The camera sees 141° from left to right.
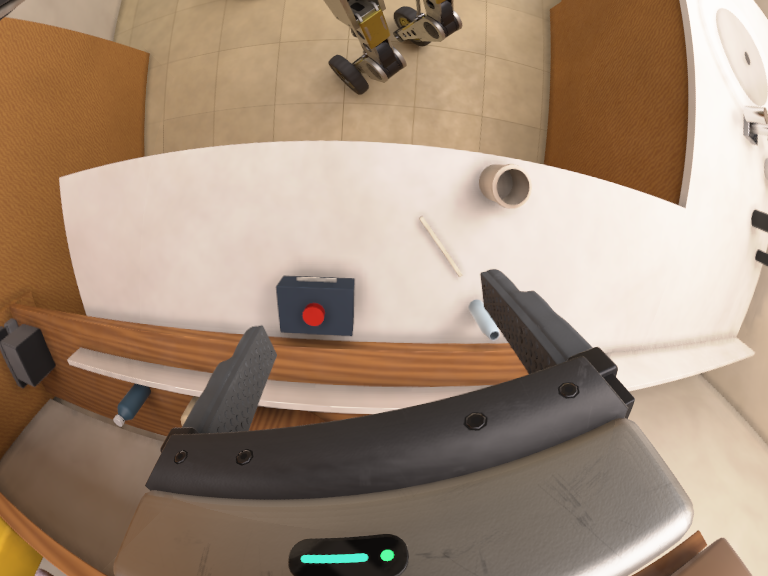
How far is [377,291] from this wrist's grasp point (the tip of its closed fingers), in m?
0.444

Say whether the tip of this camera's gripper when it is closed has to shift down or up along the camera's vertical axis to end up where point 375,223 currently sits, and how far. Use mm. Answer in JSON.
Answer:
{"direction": "up", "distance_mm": 128}

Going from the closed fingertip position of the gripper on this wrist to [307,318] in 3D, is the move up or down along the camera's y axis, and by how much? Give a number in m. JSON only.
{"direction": "down", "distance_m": 0.036}

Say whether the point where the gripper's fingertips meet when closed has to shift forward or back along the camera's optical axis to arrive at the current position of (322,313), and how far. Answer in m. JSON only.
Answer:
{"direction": "forward", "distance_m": 0.347}

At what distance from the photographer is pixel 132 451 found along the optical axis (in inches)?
23.50

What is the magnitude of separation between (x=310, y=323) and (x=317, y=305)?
33mm

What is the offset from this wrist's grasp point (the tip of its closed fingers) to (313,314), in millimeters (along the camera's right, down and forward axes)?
(-110, 29, 347)

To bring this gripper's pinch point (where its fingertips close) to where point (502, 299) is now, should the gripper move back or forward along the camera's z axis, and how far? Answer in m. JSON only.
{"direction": "back", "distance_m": 0.033}

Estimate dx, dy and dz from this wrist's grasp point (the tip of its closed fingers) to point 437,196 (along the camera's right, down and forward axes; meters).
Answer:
(0.100, -0.175, 0.374)

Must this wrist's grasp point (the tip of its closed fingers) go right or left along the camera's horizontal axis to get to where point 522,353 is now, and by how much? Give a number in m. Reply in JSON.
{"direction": "right", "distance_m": 0.057}

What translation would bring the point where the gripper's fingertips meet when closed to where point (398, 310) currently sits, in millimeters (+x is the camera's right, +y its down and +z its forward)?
(34, 30, 462)

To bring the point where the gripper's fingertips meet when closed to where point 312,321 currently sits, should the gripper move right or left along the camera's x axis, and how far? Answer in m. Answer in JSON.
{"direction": "left", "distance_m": 0.113}

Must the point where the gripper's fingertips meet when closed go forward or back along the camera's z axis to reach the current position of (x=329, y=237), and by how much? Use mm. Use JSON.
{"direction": "forward", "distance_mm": 398}

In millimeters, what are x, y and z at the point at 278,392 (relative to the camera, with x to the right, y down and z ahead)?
(-197, 195, 537)

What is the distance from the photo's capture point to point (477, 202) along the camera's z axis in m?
0.532

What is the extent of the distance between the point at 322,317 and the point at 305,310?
3.0 cm

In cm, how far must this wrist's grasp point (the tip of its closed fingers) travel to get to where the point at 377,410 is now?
42.5

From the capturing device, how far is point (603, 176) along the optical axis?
2.991 ft

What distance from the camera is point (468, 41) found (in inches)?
43.20
